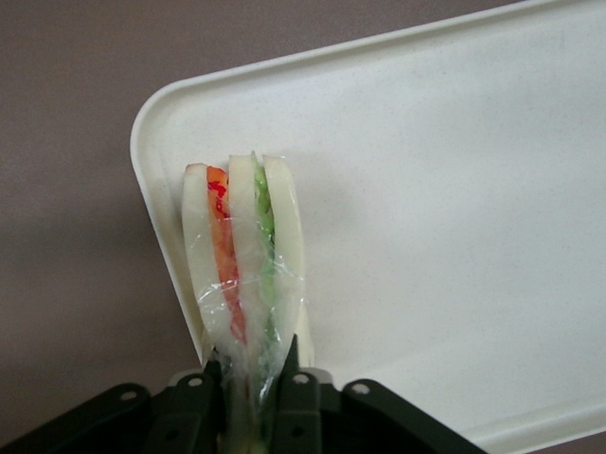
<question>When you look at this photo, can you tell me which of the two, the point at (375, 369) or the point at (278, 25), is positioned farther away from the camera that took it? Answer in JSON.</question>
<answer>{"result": "point at (375, 369)"}</answer>
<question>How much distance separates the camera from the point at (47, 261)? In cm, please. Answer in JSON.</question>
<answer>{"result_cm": 19.8}</answer>
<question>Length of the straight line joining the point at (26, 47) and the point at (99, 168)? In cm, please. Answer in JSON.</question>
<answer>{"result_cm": 6.3}</answer>
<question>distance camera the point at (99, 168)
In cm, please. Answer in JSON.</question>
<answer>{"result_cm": 19.1}</answer>
